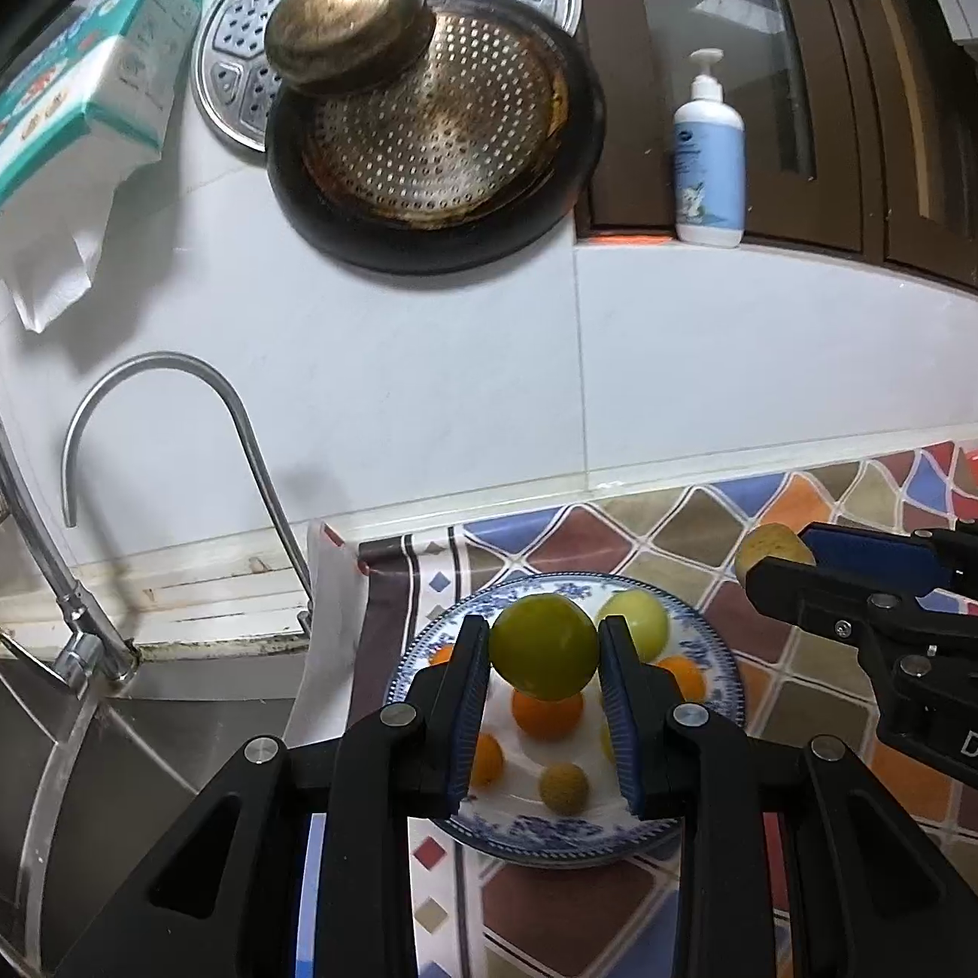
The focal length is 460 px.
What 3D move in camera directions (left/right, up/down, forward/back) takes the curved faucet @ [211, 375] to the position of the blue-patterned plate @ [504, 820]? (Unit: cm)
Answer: right by 15.7 / down by 22.6 / forward by 0.1
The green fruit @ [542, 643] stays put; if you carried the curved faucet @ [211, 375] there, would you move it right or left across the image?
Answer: right
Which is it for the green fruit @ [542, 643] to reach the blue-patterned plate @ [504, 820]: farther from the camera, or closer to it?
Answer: farther
